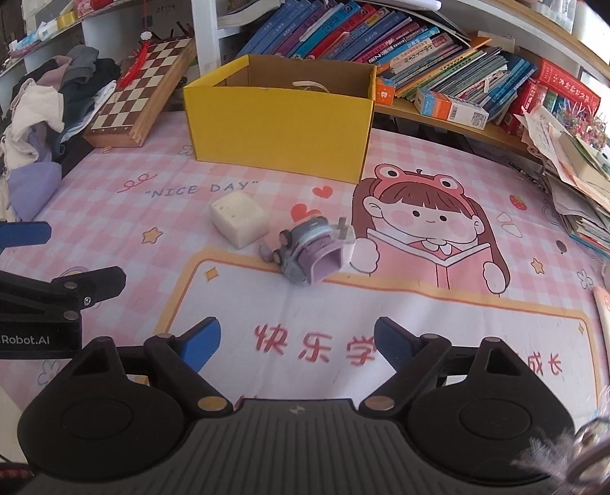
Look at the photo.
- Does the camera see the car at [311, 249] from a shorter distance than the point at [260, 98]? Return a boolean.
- True
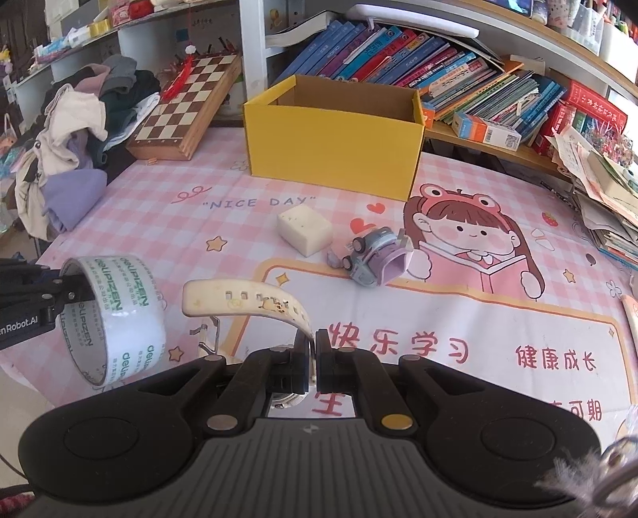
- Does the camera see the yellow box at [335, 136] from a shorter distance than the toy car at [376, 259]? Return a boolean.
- False
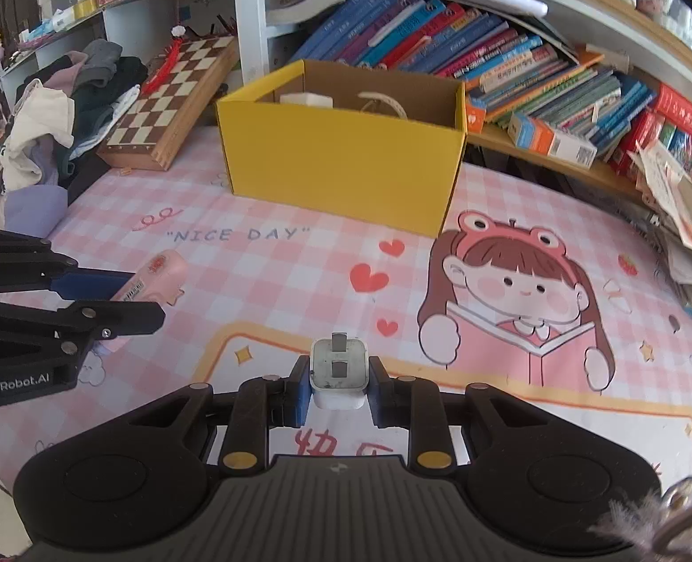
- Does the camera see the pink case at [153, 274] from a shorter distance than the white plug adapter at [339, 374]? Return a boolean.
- False
